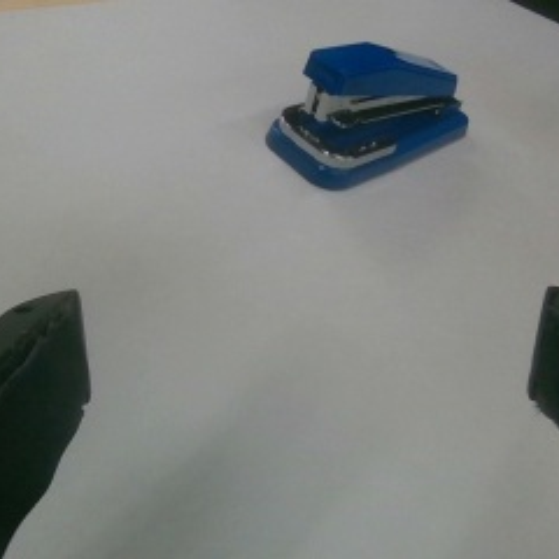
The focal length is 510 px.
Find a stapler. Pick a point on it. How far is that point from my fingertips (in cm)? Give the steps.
Where the fingertips would meet: pixel (301, 313), depth ~ 11.4 cm
Stapler: pixel (376, 115), depth ~ 26.6 cm
Ahead = object depth - fingertip depth = 26.6 - 11.4 = 15.2 cm
Right of the fingertips ~ 5.2 cm
Down from the fingertips ~ -9.4 cm
Distance = sqrt(ahead**2 + right**2 + down**2) = sqrt(15.2**2 + 5.2**2 + (-9.4)**2) = 18.6 cm
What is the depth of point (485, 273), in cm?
23.5
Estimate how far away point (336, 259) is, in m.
0.22
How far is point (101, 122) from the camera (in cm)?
26.3
